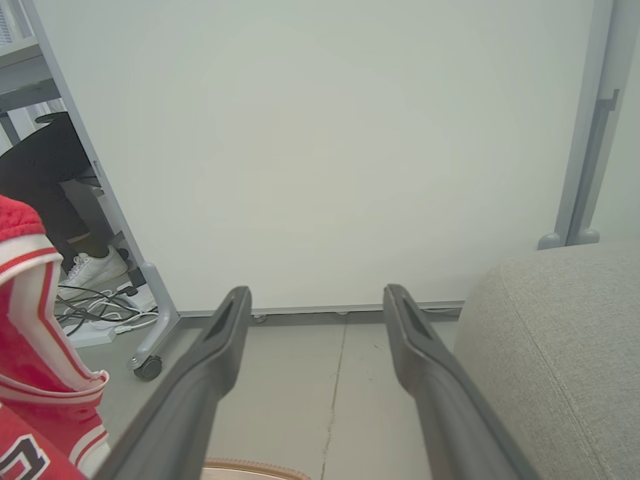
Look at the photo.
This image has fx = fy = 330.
Identify whichever of the spot at x=619, y=393 and the spot at x=253, y=412 lies farther from the camera. the spot at x=253, y=412
Checking: how far is the spot at x=564, y=368 from my camera right now? Roughly 27.8 centimetres from the viewpoint.
What is the true 3D distance from the spot at x=564, y=368 to the spot at x=394, y=263? About 50.0 centimetres apart.
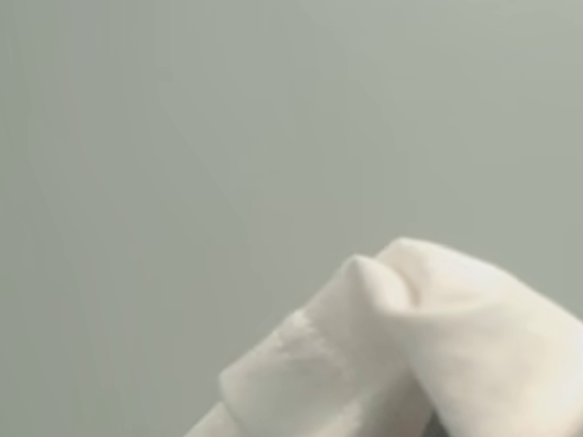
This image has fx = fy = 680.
Identify whichever of the spot at x=416, y=343 and the spot at x=144, y=285 lies farther from the camera. the spot at x=144, y=285
Checking: how far is the spot at x=146, y=394 from my camera right now? Roughly 69.1 centimetres from the viewpoint.
What is the true 3D distance from the spot at x=144, y=285 to the spot at x=146, y=394? About 10.4 centimetres apart.
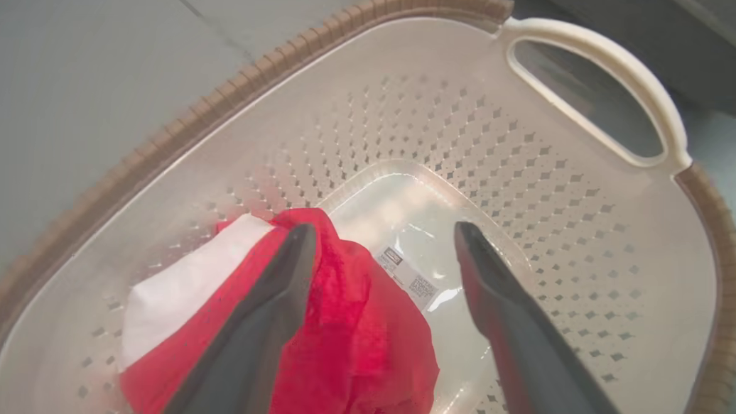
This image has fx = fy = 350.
Identify whichever of the spot at x=98, y=385 and the spot at x=122, y=57 lies farther from the camera. the spot at x=122, y=57
Checking: how far is the spot at x=67, y=230 from my camera right now? Roughly 15.4 centimetres from the viewpoint.
What is the true 3D distance from the spot at x=98, y=385 to the spot at x=8, y=86? About 33.5 centimetres apart.
